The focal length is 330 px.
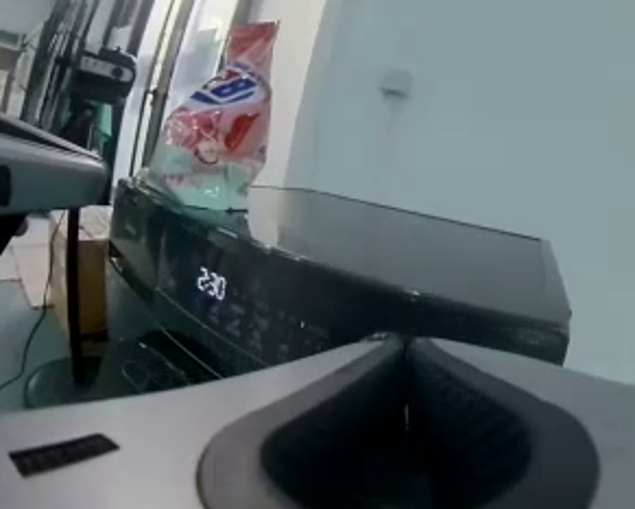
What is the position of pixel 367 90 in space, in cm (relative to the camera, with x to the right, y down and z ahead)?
(15.7, -56.5, 103.4)

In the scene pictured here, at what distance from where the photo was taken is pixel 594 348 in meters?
0.736

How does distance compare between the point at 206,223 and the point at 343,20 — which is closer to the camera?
the point at 206,223

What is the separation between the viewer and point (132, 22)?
9.271 feet

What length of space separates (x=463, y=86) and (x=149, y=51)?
115.29 inches

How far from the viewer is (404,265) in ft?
0.860

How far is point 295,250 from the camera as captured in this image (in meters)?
0.271

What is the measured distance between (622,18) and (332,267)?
108.2 cm

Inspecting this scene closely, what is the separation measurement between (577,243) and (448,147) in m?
0.480

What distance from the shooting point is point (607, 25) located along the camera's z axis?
52.9 cm

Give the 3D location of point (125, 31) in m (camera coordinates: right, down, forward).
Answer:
(-2.254, -2.233, 2.971)

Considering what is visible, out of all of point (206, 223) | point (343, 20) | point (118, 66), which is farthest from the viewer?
point (343, 20)

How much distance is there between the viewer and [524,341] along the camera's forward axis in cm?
17.3

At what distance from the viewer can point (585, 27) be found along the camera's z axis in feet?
1.872

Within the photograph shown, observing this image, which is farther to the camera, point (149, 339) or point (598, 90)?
point (598, 90)

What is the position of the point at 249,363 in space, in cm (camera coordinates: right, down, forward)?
(-5.8, 9.2, 28.8)

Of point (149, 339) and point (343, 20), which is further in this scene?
point (343, 20)

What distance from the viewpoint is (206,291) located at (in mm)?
317

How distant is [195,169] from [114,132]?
336.1cm

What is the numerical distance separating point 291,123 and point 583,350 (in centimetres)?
160.7

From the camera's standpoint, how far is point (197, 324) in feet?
1.081

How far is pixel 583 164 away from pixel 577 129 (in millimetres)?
103

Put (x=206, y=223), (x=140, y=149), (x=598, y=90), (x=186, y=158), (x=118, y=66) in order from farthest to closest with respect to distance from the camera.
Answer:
(x=140, y=149) > (x=118, y=66) > (x=598, y=90) > (x=186, y=158) > (x=206, y=223)
